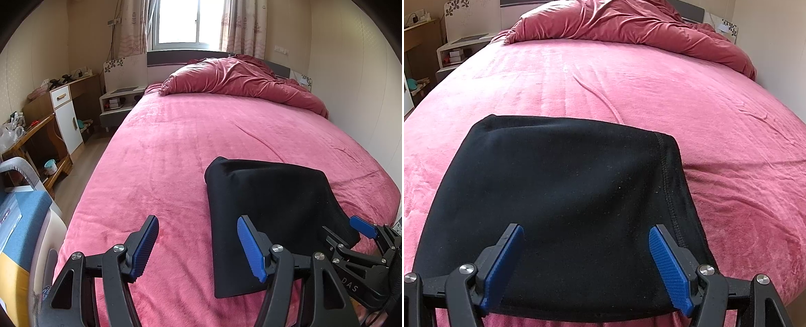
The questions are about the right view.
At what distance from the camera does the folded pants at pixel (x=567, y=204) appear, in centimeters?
19.4
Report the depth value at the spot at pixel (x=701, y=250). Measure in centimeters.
17.5
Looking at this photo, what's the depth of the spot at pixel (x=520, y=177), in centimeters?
20.5
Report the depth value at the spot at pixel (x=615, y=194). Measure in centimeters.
21.0
